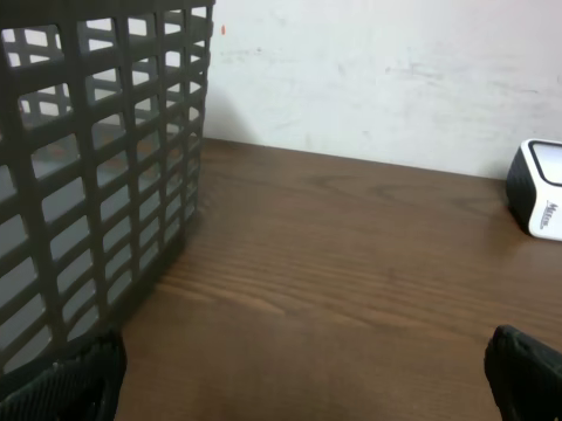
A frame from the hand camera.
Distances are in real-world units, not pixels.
What's the distance between the spot at pixel (x=207, y=338) and the spot at pixel (x=104, y=237)? 11.7cm
Between the spot at pixel (x=292, y=89) and the spot at pixel (x=137, y=277), which is at greater depth? the spot at pixel (x=292, y=89)
Depth of the spot at pixel (x=207, y=338) minus depth of the spot at pixel (x=160, y=129)? 4.0cm
Assess if the spot at pixel (x=120, y=323) is at a larger distance from the camera than the spot at pixel (x=288, y=71). Write 1 for yes and 0 for no. 0
how far apart the spot at pixel (x=137, y=277) and the spot at pixel (x=292, y=89) 38.2cm
